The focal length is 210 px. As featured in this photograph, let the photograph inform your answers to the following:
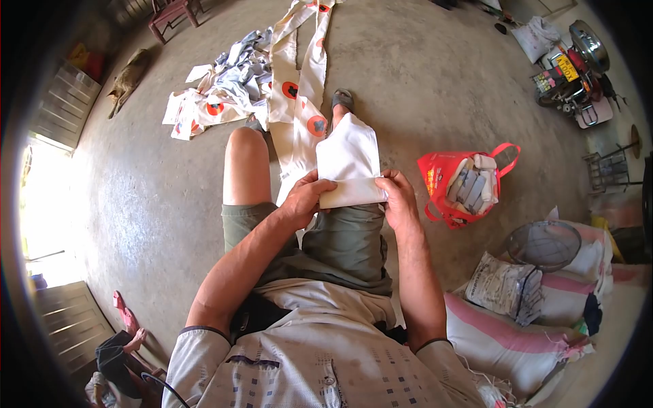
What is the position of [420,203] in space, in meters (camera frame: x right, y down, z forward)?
(0.365, -0.016, 0.915)

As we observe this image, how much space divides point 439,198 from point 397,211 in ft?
1.365

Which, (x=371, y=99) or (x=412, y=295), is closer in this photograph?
(x=412, y=295)

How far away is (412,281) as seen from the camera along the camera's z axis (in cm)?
37.9

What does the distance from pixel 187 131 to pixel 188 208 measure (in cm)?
36.6

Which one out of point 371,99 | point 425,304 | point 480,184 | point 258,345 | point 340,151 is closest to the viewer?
point 258,345

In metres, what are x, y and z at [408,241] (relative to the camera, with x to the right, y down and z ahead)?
(0.131, 0.068, 0.392)

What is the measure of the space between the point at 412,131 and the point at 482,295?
88.4 centimetres

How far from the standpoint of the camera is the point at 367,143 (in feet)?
1.400

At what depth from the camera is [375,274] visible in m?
0.429

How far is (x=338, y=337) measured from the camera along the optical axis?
276 mm

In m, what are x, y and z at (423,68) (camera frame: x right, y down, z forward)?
(0.493, -0.832, 0.984)

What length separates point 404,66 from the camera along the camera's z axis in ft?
3.167

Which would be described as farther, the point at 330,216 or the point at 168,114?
the point at 168,114

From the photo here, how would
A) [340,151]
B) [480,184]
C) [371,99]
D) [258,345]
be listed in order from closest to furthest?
[258,345] → [340,151] → [480,184] → [371,99]

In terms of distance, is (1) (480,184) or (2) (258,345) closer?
(2) (258,345)

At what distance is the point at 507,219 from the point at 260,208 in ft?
4.406

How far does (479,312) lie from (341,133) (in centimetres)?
100.1

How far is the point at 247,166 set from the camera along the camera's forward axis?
1.230 ft

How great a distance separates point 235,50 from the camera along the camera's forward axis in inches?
29.20

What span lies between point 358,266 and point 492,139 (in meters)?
1.248

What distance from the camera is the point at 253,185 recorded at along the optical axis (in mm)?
380

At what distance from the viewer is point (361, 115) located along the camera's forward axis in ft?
2.947
